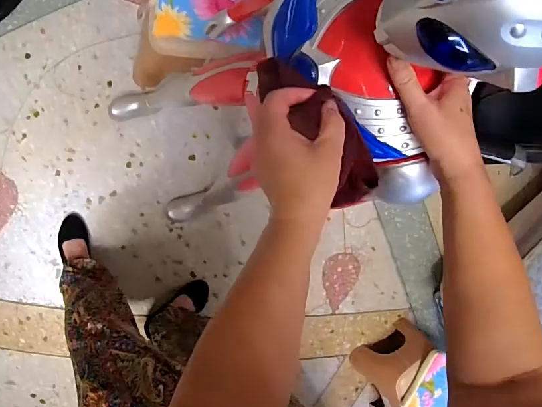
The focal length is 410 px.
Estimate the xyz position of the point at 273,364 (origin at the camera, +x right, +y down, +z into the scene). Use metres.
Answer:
(0.002, 0.115, 0.276)

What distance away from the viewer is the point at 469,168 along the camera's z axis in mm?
297

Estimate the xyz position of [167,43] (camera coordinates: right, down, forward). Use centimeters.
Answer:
(-22.9, -34.5, 82.6)

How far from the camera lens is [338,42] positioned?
1.110 feet

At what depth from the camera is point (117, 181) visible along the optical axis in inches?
40.63

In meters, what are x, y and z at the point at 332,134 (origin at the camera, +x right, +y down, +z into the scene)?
(0.049, -0.055, 0.321)

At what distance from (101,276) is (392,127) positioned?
76.7 centimetres

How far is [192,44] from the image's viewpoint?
0.83m

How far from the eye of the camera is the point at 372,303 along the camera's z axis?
1369 mm

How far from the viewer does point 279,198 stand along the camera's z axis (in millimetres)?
316

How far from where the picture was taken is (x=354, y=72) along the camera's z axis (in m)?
0.34

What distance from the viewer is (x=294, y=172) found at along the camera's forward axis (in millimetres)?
310

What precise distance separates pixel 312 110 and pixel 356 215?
96.8cm

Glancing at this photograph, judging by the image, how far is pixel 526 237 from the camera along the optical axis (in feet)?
3.86

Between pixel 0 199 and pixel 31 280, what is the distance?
9.14 inches

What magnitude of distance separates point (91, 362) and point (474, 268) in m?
0.54
